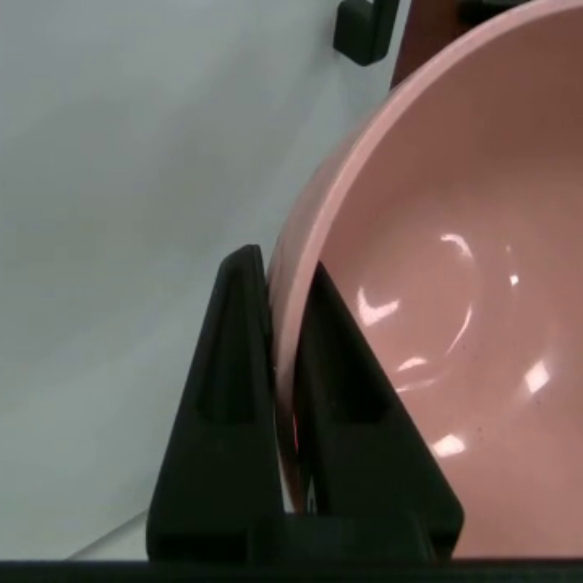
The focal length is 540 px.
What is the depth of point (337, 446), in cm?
7.4
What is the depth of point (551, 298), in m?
0.166
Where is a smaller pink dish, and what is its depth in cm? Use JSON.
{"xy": [522, 221], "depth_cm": 15.9}
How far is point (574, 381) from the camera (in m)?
0.166
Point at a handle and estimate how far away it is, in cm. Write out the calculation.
Position in the image: (363, 26)
Edge pixels: (334, 33), (391, 33)
Span in pixels = 391 - 334 = 57 px
Real span ≈ 2.2 cm
Distance from the camera = focal length * real span / span in pixels = 540 * 2.2 / 57 = 20.8 cm
